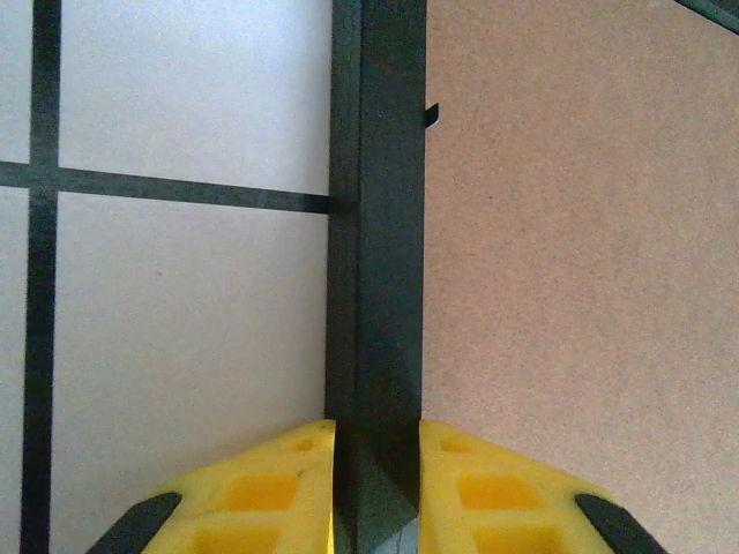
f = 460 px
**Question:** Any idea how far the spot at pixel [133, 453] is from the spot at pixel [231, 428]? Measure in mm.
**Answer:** ~17 mm

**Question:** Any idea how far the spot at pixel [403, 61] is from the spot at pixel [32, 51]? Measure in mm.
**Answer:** ~65 mm

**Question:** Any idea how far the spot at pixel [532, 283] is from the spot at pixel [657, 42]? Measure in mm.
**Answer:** ~102 mm

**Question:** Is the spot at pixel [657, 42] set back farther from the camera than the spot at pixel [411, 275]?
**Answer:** yep

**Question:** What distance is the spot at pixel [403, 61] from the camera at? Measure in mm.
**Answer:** ~93 mm

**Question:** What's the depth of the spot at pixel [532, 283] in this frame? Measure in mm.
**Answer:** ~125 mm

